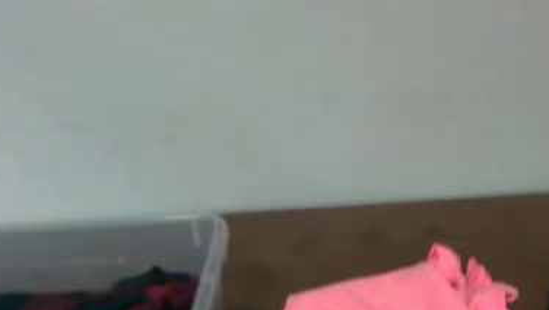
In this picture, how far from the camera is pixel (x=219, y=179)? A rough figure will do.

approximately 647 mm

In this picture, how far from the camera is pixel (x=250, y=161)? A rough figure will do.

approximately 635 mm

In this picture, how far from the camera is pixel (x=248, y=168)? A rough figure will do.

approximately 639 mm

